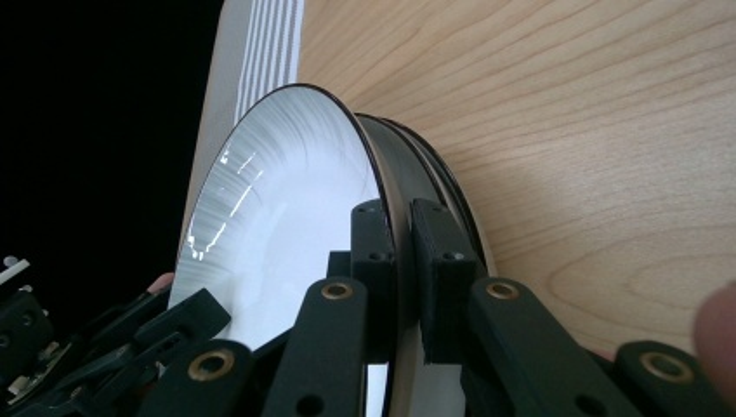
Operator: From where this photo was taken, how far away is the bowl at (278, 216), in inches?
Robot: About 7.6 in from the camera.
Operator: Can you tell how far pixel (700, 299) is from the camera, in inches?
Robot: I'd say 3.5 in.
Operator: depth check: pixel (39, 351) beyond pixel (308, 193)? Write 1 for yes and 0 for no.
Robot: 1
